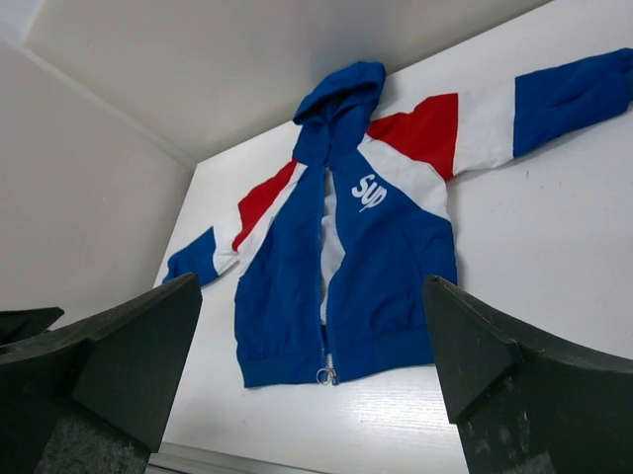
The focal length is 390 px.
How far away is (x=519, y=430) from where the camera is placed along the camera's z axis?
0.076m

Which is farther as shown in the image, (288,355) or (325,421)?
(288,355)

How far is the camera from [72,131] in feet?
2.979

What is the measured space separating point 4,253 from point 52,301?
13.0 centimetres

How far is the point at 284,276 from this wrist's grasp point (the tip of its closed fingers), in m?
0.502

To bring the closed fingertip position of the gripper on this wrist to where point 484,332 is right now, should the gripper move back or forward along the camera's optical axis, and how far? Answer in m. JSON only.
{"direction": "back", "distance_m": 0.057}

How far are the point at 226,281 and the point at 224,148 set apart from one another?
48.4 centimetres

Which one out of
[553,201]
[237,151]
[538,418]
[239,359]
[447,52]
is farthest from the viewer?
[237,151]

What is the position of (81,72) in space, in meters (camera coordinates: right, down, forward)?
(-0.581, -0.386, 0.915)

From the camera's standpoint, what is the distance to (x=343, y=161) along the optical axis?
704 millimetres

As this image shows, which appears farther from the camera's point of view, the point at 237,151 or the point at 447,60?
the point at 237,151

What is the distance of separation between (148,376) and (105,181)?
987 mm

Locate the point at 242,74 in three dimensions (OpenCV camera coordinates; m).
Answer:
(-0.185, -0.358, 0.866)

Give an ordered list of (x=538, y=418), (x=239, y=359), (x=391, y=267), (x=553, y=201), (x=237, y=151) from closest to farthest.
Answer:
(x=538, y=418) < (x=553, y=201) < (x=391, y=267) < (x=239, y=359) < (x=237, y=151)

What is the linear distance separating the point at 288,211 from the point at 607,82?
0.505m

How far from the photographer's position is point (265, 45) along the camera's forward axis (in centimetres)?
79.3

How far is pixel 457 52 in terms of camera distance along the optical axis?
27.21 inches

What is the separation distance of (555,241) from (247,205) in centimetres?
58.7

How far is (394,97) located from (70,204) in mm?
746

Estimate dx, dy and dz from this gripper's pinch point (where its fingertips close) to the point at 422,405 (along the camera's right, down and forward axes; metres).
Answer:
(0.118, 0.177, 0.293)

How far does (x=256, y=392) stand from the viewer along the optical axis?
59.2 cm

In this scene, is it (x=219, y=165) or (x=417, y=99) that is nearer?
(x=417, y=99)

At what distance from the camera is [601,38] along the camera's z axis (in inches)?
20.83

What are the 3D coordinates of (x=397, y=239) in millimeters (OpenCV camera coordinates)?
(101, 7, 545)

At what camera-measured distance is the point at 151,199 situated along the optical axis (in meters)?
1.035

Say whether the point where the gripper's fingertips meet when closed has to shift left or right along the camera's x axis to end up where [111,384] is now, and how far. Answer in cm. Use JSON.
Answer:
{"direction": "left", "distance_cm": 4.4}

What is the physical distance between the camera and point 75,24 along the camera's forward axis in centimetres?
80.0
